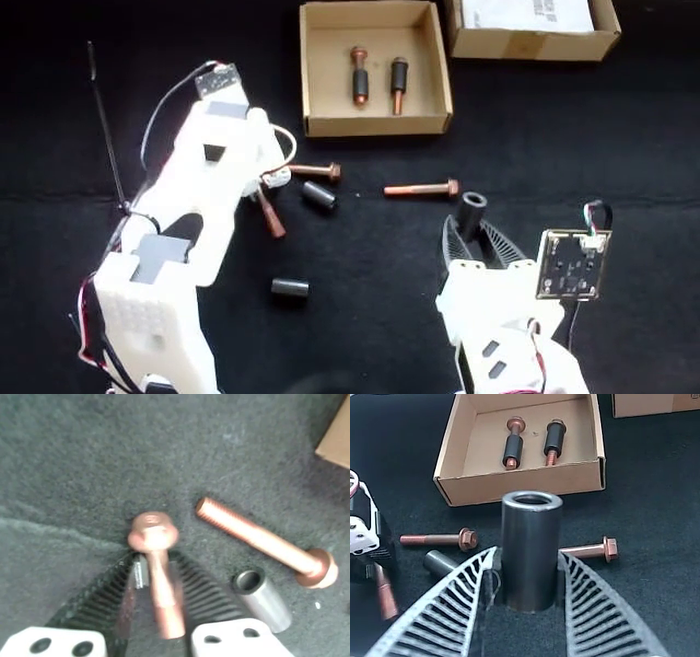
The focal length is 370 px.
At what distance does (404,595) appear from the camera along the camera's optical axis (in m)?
0.319

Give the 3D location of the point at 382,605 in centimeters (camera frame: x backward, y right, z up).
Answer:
(-30.5, -11.4, -6.4)

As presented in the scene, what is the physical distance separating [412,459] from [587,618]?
36.9 cm

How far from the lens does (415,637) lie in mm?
95

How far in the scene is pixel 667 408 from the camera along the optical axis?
1.245 ft

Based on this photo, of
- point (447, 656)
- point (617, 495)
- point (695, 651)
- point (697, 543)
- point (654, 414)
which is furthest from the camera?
point (654, 414)

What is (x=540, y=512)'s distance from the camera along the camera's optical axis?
116 mm

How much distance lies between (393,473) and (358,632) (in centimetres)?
18.1

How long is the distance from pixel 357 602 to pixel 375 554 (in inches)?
2.37

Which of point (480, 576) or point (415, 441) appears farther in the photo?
point (415, 441)

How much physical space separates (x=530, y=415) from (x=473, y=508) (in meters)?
0.143

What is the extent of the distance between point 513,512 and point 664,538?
0.214 m

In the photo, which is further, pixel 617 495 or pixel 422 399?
pixel 422 399

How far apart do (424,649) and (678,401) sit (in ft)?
1.216

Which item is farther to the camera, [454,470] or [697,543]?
[454,470]

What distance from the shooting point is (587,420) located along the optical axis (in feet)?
1.312

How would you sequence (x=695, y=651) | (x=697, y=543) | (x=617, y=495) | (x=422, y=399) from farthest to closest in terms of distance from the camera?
(x=422, y=399), (x=617, y=495), (x=697, y=543), (x=695, y=651)

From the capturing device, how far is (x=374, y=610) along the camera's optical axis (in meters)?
0.319

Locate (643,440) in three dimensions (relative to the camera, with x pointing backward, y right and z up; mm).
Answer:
(-370, 122, 87)

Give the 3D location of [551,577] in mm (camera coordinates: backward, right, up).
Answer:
(-126, 9, -17)

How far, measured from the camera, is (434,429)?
0.452 m

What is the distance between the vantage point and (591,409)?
1.174 ft

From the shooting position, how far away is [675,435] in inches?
14.38
